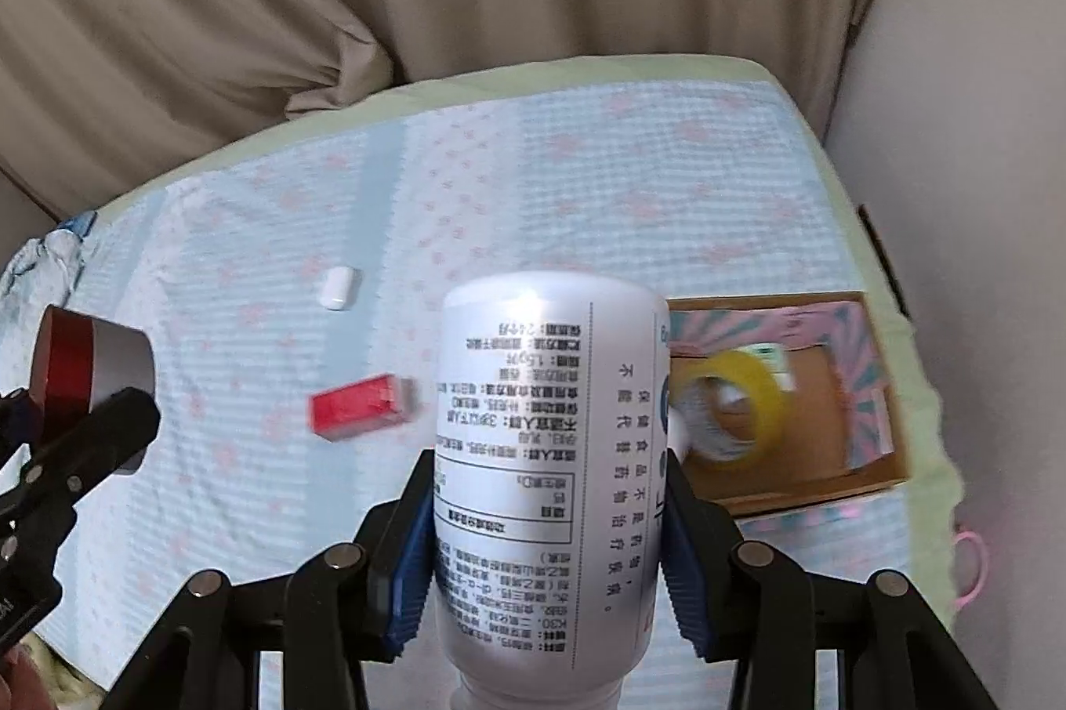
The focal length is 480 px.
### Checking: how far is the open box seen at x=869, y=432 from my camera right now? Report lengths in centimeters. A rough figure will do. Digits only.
34

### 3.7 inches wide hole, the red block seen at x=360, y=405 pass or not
Yes.

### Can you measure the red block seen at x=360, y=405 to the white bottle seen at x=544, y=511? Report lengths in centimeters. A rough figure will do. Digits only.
42

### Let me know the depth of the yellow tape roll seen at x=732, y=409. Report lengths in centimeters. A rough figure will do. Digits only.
40

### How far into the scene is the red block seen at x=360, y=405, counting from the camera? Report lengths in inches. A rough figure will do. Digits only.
18

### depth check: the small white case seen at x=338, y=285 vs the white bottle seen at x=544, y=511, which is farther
small white case

